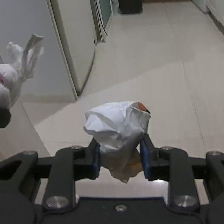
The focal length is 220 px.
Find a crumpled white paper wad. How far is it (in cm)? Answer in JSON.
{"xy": [118, 127], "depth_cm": 12.1}
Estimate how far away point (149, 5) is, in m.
2.52
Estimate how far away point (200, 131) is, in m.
1.01
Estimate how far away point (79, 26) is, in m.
1.30
